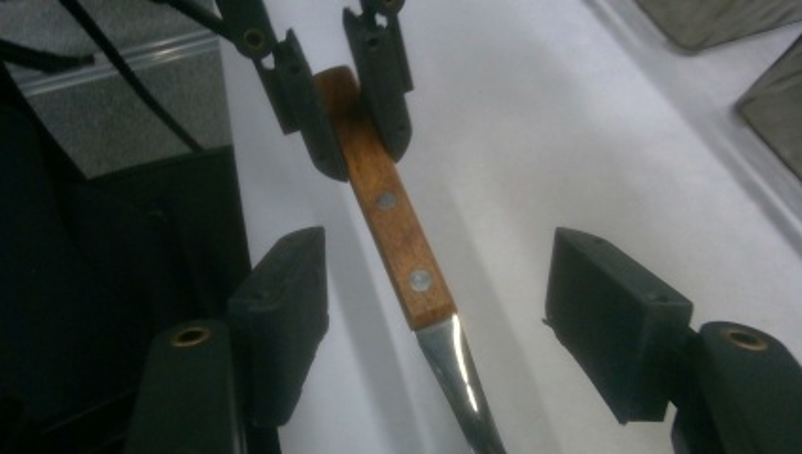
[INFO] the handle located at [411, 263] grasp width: 1.3 cm
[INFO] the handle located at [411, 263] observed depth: 11.0 cm
